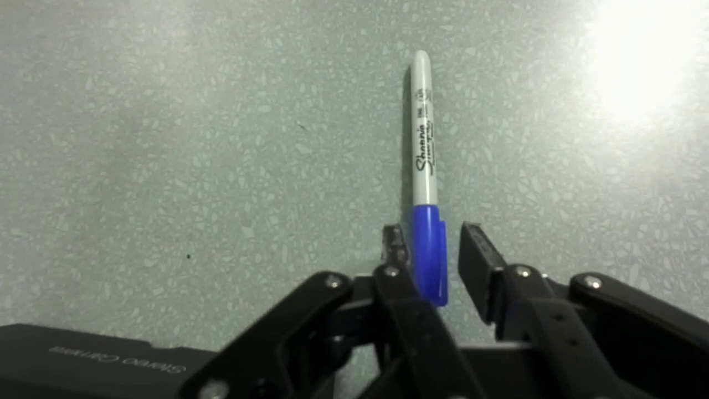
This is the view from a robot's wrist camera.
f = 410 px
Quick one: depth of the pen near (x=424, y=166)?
20.3 centimetres
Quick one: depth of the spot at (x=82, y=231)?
25.5 centimetres
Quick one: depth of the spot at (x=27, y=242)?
26.1 centimetres
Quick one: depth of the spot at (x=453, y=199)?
21.4 centimetres
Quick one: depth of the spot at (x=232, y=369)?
8.6 centimetres
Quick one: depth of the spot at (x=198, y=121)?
25.0 centimetres
